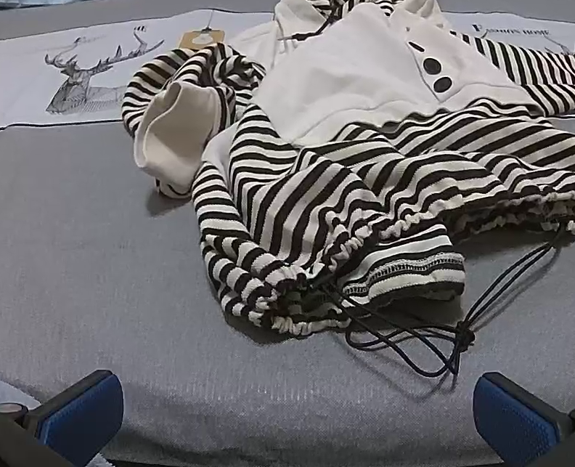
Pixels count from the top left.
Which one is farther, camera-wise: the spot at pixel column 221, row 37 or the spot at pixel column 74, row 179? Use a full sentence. As for the spot at pixel column 221, row 37 and the spot at pixel column 74, row 179, the farther away is the spot at pixel column 221, row 37.
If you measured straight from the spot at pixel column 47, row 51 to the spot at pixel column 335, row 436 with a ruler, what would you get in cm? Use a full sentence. The segment joining the spot at pixel column 47, row 51 and the spot at pixel column 335, row 436 has a length of 76.3 centimetres.
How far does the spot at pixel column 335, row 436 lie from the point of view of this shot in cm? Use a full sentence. The distance from the camera to the spot at pixel column 335, row 436 comes out to 31.3 centimetres.
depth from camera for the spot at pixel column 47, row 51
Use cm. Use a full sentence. The spot at pixel column 47, row 51 lies at roughly 78.9 centimetres from the camera.
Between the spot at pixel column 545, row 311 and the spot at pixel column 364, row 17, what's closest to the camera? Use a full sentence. Between the spot at pixel column 364, row 17 and the spot at pixel column 545, row 311, the nearer to the camera turns out to be the spot at pixel column 545, row 311.
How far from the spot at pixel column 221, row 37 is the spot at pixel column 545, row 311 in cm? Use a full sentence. The estimated distance from the spot at pixel column 221, row 37 to the spot at pixel column 545, row 311 is 61.4 centimetres.
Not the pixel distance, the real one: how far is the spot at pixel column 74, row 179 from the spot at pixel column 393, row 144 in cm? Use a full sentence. A straight line from the spot at pixel column 74, row 179 to the spot at pixel column 393, row 144 would be 32.2 centimetres long.
